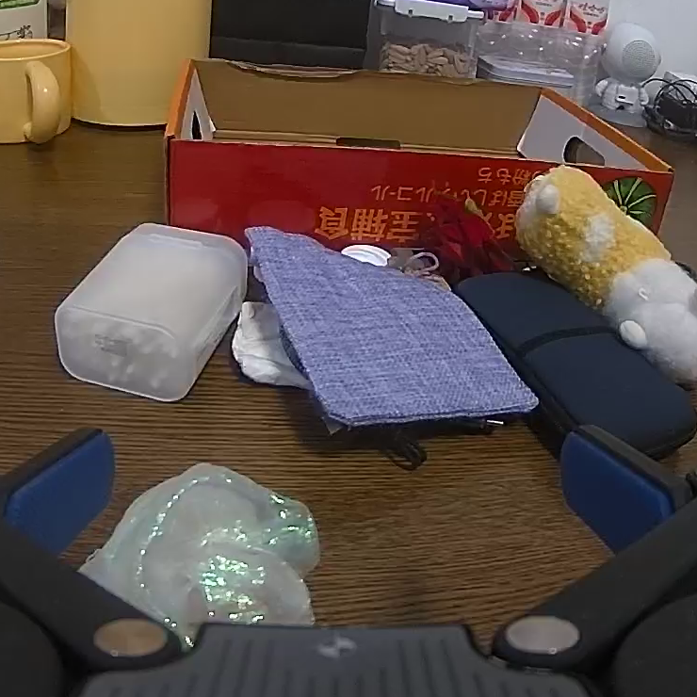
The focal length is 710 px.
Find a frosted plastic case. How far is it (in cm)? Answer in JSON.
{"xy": [152, 314], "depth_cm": 28.6}
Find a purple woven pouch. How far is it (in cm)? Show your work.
Position in the image: (392, 337)
Opposite edges: (277, 317), (535, 405)
Apparent size = sqrt((535 - 277)^2 + (405 - 317)^2) = 273 px
Actual size ≈ 11.7 cm
Distance from the camera = focal length * actual size / apparent size = 710 * 11.7 / 273 = 30.4 cm
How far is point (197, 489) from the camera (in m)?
0.172
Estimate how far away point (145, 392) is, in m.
0.291
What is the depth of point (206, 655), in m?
0.056
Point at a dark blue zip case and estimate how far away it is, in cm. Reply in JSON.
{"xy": [580, 361], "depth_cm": 30.4}
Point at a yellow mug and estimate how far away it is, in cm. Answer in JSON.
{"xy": [20, 92], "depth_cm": 53.7}
